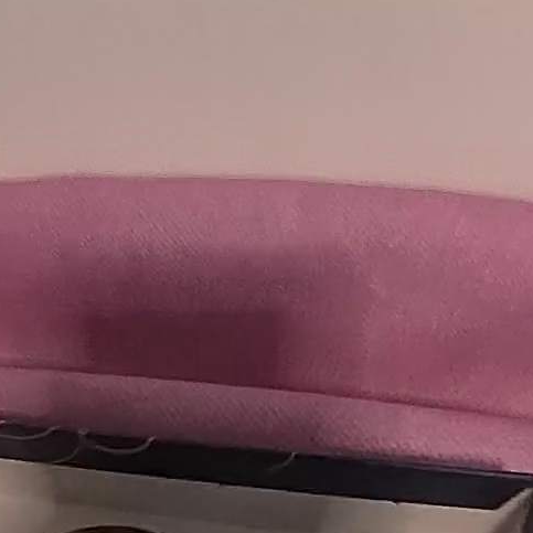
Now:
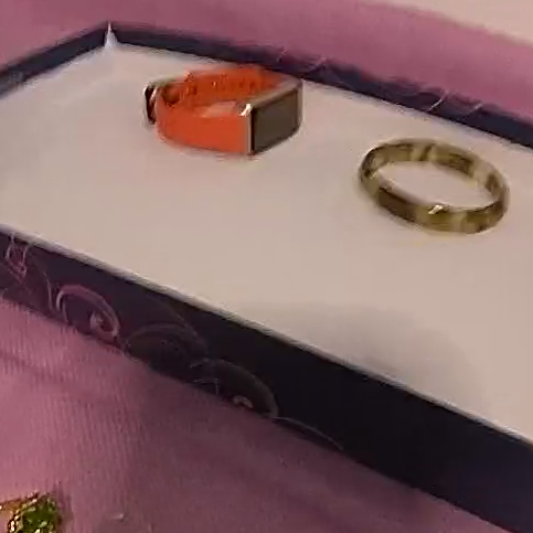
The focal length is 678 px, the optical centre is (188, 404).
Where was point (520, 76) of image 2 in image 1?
[238, 251]
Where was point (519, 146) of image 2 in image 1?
[239, 487]
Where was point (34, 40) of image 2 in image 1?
out of view
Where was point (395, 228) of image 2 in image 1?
out of view
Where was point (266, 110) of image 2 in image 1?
out of view
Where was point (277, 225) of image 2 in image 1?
out of view
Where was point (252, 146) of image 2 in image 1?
out of view
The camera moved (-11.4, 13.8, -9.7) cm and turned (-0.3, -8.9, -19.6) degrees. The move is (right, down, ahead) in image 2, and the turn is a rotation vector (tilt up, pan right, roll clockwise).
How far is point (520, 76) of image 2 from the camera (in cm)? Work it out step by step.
In image 1: (238, 251)
Lens distortion: too large to triangulate
Estimated depth ≈ 29.7 cm
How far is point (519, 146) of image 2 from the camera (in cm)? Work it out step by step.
In image 1: (239, 487)
Lens distortion: too large to triangulate
Estimated depth ≈ 25.5 cm
